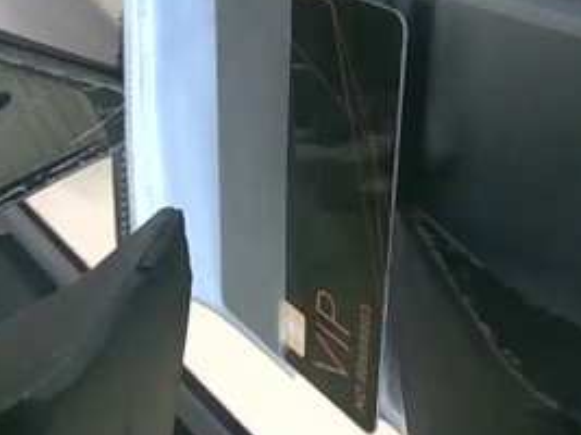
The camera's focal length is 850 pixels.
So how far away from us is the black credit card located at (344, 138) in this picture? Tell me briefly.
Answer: About 157 millimeters.
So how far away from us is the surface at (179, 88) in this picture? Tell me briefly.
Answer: About 194 millimeters.
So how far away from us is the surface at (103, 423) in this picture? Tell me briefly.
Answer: About 80 millimeters.
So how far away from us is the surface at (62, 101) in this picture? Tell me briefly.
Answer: About 210 millimeters.
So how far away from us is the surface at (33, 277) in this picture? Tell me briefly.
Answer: About 319 millimeters.
